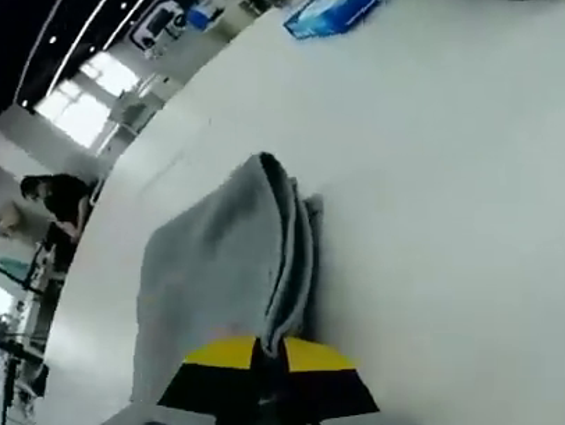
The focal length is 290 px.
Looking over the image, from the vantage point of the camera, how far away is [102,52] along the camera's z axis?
4.702 meters

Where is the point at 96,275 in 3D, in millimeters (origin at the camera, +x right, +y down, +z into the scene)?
(-396, 140, 532)

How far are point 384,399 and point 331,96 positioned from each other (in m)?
0.267

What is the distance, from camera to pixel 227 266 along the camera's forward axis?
18.7 cm

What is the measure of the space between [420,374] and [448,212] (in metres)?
0.086

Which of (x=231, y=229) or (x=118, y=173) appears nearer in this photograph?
(x=231, y=229)

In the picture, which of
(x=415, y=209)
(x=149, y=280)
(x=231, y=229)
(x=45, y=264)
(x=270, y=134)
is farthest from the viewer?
(x=45, y=264)

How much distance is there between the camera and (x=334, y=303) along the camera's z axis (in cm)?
16.6

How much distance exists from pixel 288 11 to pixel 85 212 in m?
2.033

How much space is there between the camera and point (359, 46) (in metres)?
0.300

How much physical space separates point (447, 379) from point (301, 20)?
0.497 meters

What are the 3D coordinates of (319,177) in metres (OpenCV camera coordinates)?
(0.030, -0.028, 0.233)

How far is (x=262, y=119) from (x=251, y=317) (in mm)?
276

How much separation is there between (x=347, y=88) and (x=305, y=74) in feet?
0.341

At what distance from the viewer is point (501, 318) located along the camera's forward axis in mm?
99

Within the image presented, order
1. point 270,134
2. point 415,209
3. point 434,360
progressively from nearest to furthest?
point 434,360
point 415,209
point 270,134

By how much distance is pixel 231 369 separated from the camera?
8.0 centimetres

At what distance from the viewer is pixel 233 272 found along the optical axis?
0.181 m

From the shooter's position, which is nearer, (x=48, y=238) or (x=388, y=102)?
(x=388, y=102)

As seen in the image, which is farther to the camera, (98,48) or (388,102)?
(98,48)

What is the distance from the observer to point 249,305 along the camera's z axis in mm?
158

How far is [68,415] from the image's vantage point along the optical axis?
30.7 cm

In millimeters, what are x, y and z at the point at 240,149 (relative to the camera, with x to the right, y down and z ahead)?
(-53, -78, 358)
